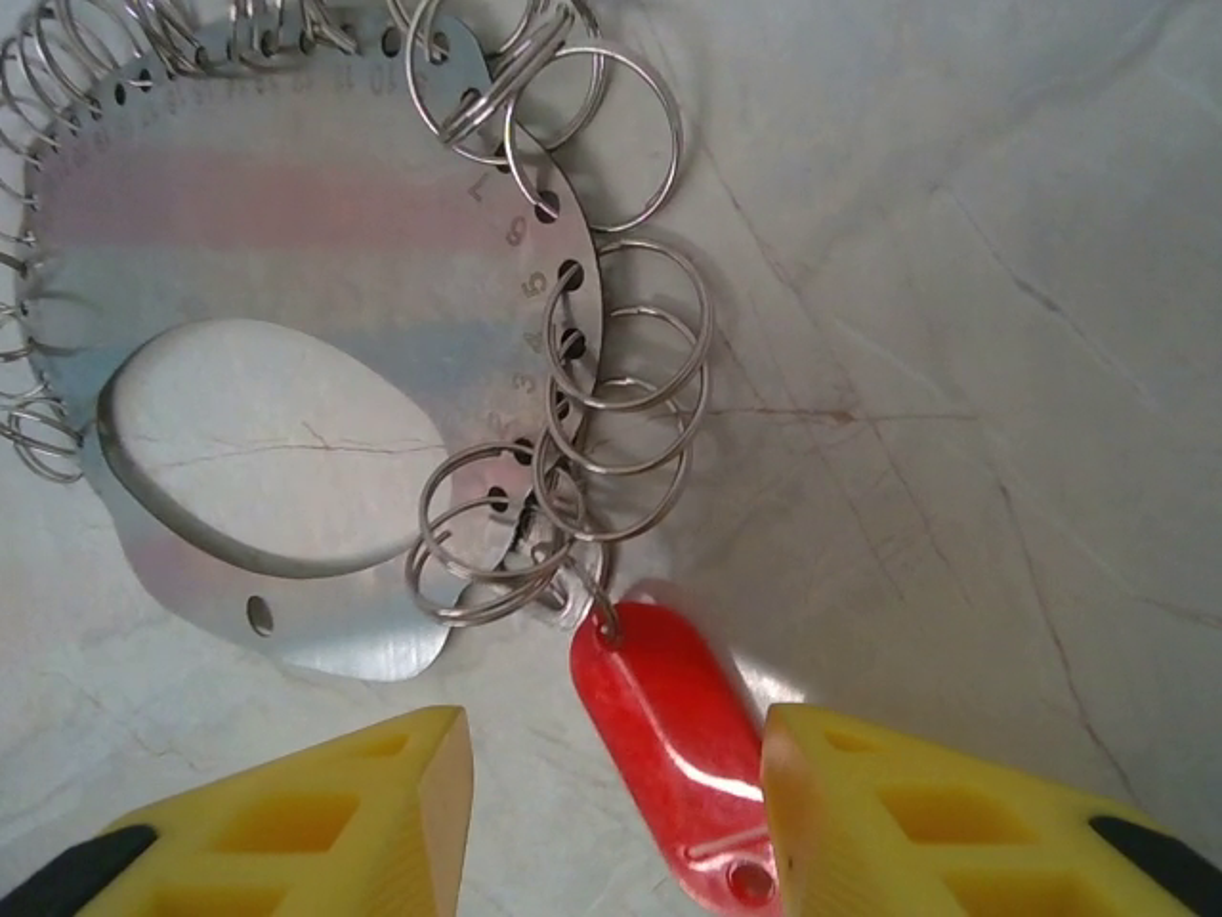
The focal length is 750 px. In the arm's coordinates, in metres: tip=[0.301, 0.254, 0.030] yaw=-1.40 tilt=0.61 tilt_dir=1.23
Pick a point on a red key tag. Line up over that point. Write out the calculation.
Red key tag: at (673, 721)
Spot straight below the gripper: (664, 698)
Error right in the picture ~ 0.001 m
Error up in the picture ~ -0.003 m
Picture right, in the arm's axes = (cos(yaw), sin(yaw)) = (cos(-1.40), sin(-1.40)) = (0.170, -0.985)
Picture up, in the arm's axes = (-sin(yaw), cos(yaw)) = (0.985, 0.170)
Move = error right * picture right + error up * picture up = 0.001 * (0.170, -0.985) + (-0.003) * (0.985, 0.170) = (-0.003, -0.001) m
New position = tip + move = (0.301, 0.254) + (-0.003, -0.001) = (0.298, 0.253) m
Distance to move = sqrt((-0.003)**2 + (-0.001)**2) = 0.003 m
Lined up before the move (within 0.02 m)? 0.003 < 0.02, so yes
